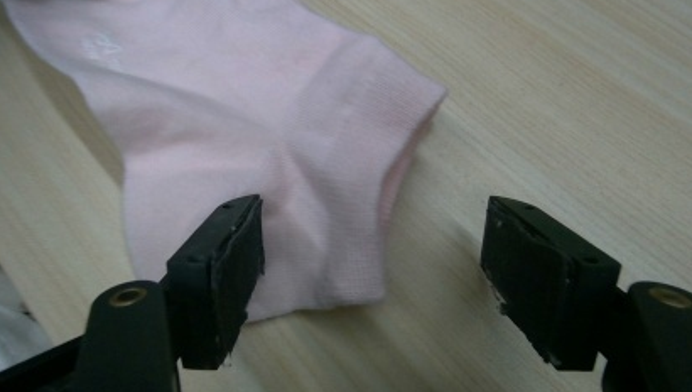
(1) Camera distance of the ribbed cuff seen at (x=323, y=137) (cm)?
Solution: 11.1 cm
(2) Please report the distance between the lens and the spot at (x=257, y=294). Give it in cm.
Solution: 10.8 cm
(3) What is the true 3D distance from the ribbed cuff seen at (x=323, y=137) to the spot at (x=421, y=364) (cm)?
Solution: 7.1 cm
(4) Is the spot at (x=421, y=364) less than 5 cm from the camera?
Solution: no
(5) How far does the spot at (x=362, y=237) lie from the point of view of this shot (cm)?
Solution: 10.6 cm
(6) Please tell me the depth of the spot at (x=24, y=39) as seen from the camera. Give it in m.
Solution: 0.132 m
